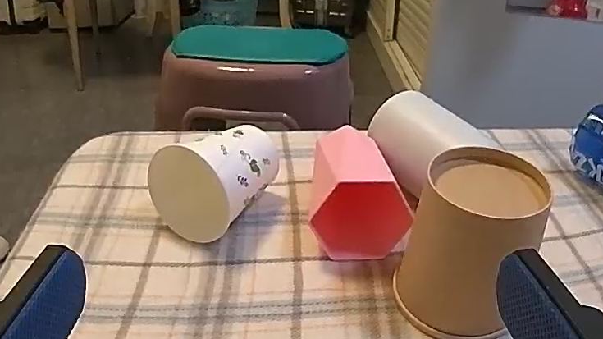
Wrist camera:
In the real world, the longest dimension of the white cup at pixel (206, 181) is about 0.09 metres.
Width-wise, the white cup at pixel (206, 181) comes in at 0.06 metres.
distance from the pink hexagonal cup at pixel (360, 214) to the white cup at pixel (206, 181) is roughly 0.10 metres
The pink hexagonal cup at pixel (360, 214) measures 0.06 metres across.
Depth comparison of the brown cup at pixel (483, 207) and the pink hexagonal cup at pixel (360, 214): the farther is the pink hexagonal cup.
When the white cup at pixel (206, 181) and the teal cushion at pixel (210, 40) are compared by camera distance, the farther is the teal cushion.
